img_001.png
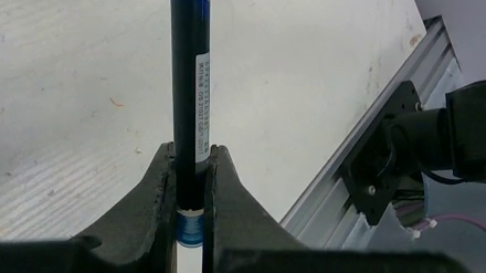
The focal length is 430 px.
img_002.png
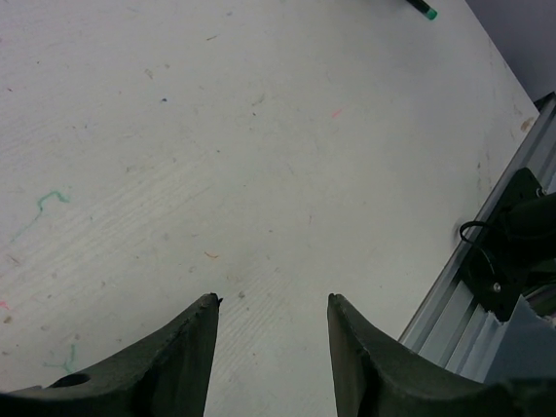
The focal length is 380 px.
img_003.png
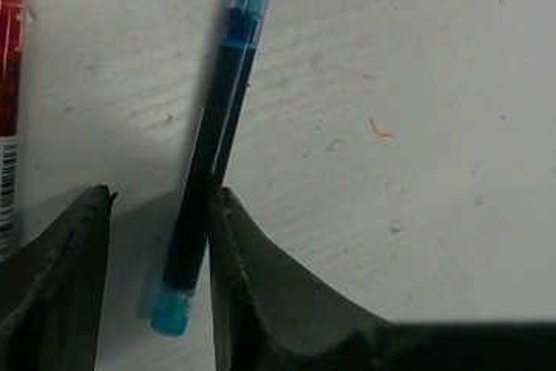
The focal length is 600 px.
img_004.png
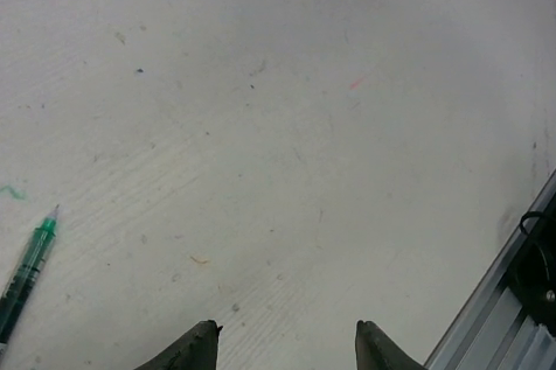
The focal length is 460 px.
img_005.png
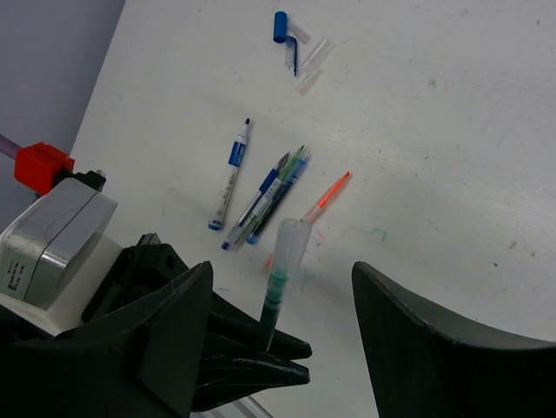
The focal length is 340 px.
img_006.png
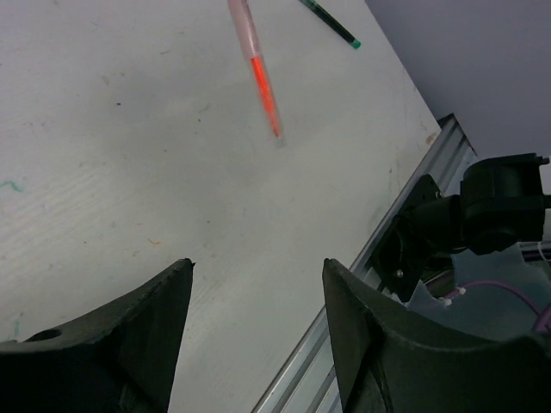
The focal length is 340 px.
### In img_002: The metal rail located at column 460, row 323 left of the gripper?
no

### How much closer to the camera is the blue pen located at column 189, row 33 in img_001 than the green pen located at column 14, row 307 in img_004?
93 millimeters

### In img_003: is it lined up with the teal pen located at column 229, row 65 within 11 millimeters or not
no

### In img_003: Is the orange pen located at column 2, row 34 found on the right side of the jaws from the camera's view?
no

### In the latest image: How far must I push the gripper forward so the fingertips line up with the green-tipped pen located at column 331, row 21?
410 millimeters

